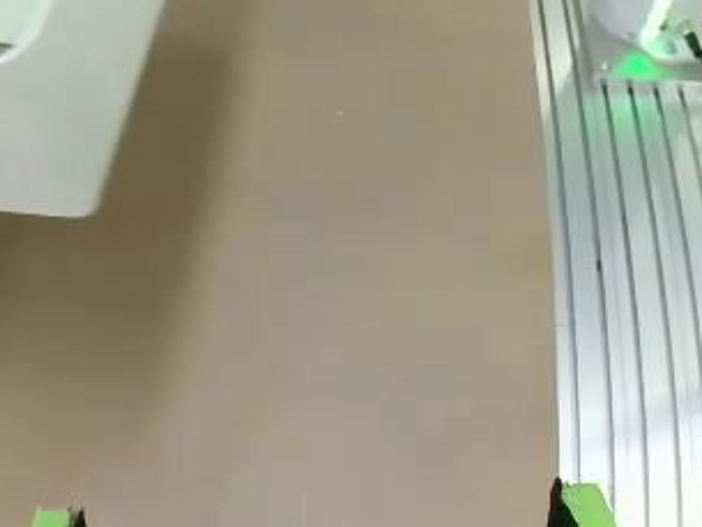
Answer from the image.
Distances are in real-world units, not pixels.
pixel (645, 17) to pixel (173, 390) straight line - 66.6 cm
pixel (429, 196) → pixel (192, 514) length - 29.6 cm
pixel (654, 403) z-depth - 69.9 cm
